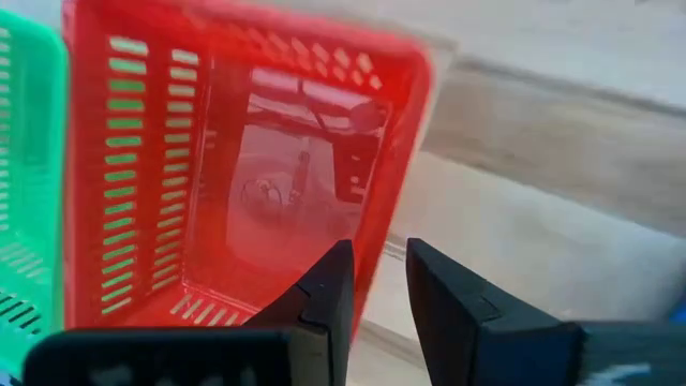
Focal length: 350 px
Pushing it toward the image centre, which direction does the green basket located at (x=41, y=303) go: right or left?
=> right
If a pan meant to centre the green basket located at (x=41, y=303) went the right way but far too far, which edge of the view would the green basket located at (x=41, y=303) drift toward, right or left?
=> right
